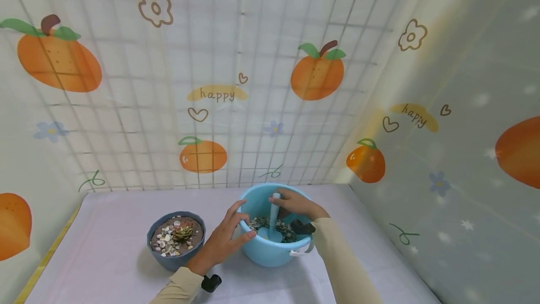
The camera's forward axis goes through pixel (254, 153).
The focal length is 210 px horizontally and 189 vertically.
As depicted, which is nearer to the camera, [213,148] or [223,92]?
[223,92]

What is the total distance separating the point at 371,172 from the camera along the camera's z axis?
75.9 cm

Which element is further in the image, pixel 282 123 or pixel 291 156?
pixel 291 156

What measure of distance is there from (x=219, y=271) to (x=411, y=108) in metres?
0.729

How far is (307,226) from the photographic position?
48.4 cm

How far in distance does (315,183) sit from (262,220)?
0.340 meters

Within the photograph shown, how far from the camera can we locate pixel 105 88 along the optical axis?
51.4 centimetres

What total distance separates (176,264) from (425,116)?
0.748 metres

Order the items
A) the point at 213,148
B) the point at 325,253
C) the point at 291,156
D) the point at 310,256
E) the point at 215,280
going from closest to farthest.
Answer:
the point at 325,253, the point at 215,280, the point at 310,256, the point at 213,148, the point at 291,156

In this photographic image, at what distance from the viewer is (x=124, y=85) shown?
20.42 inches

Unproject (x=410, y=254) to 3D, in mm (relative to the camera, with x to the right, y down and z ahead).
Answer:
(468, 338, 627)

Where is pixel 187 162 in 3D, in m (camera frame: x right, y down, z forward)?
(-0.228, 0.038, 0.713)

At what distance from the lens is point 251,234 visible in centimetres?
45.9

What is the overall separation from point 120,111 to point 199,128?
0.697 feet

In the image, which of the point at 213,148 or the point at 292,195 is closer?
the point at 292,195

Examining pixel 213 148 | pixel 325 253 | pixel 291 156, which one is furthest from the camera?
pixel 291 156

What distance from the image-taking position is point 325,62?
0.544m

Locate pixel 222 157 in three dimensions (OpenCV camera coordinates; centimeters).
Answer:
(-10.9, 1.9, 72.5)

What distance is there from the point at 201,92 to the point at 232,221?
0.373m

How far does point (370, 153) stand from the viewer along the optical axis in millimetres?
757

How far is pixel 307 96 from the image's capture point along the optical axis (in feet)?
1.982

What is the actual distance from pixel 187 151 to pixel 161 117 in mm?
144

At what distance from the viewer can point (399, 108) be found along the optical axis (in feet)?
2.065
